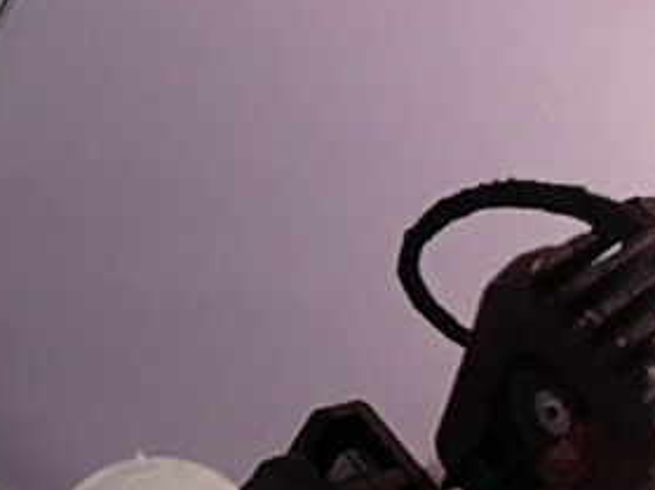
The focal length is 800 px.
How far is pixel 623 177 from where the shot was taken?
62.6 cm

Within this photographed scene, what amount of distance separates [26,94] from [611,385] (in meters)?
0.692

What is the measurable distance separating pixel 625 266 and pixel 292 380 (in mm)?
591

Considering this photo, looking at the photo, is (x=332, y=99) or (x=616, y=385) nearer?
(x=616, y=385)

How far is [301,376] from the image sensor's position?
2.232ft

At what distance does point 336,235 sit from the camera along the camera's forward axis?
665 millimetres

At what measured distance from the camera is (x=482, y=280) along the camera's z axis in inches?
25.77

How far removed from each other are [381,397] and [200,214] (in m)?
0.220

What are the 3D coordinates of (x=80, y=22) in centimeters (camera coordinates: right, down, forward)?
(-22.0, -20.3, 68.0)

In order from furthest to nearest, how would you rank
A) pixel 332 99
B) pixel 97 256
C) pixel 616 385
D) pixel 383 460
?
pixel 97 256
pixel 332 99
pixel 383 460
pixel 616 385

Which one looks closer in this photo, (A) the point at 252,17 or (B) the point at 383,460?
(B) the point at 383,460

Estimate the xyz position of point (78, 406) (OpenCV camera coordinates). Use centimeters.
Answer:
(-22.8, 15.5, 71.4)

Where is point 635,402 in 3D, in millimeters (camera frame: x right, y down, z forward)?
(39, 20, 95)

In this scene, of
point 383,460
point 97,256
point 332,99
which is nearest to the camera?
point 383,460

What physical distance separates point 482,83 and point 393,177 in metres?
0.106

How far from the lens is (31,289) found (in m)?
0.711

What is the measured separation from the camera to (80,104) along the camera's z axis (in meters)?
0.687

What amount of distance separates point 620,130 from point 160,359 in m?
0.439

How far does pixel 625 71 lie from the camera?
61.8 centimetres

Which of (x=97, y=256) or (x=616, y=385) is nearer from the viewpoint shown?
(x=616, y=385)

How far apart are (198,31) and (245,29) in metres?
0.042

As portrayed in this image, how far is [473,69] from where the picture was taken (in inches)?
25.05

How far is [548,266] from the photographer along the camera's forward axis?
0.105 metres
